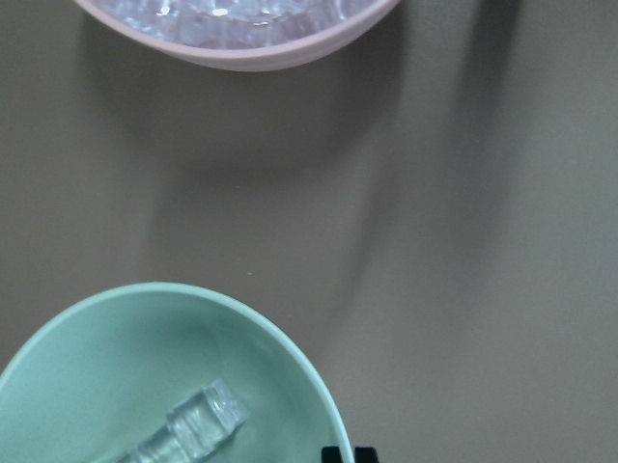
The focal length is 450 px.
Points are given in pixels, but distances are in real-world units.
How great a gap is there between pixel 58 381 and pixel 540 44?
1.002 ft

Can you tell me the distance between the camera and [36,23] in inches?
11.15

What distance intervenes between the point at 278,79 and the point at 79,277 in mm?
177

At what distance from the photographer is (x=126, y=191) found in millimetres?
282

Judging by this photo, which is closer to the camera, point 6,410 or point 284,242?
point 6,410

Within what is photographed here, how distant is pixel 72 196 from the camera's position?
0.931ft

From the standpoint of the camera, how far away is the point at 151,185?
281 millimetres

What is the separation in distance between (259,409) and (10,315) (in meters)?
0.19

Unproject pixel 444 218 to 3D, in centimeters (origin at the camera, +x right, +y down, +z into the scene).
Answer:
(8.2, -0.7, 27.1)

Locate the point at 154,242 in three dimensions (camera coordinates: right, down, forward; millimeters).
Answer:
(-98, 8, 281)

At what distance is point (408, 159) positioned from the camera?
27.2 centimetres

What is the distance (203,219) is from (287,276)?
0.06 metres

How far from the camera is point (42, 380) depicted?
17.2 cm

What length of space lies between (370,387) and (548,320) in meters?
0.12

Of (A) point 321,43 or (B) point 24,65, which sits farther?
(B) point 24,65

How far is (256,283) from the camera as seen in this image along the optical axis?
0.28 meters

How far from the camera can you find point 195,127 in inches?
10.97

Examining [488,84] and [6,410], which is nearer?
[6,410]

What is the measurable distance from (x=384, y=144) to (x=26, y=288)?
24.6 centimetres

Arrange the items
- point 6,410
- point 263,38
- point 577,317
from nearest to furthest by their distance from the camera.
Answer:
point 6,410, point 263,38, point 577,317

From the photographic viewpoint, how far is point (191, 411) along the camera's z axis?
0.20m

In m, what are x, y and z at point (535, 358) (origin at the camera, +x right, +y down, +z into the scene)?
(0.136, 0.078, 0.269)

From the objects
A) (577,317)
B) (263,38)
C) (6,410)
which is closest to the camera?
(6,410)
